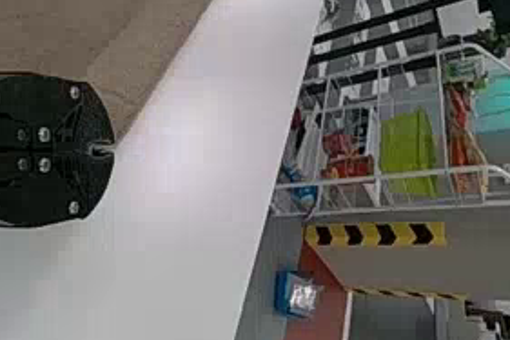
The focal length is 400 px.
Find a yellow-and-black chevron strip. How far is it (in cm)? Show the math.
Pixel: (398, 233)
Edge pixels: (305, 234), (443, 234)
Size in the image = 443 - 305 = 138 px
Physical size ≈ 79.8 cm
Distance from the camera = focal length * physical size / size in the image = 400 * 79.8 / 138 = 231.3 cm
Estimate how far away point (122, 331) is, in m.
0.336
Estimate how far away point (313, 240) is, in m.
2.502
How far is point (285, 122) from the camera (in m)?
0.654
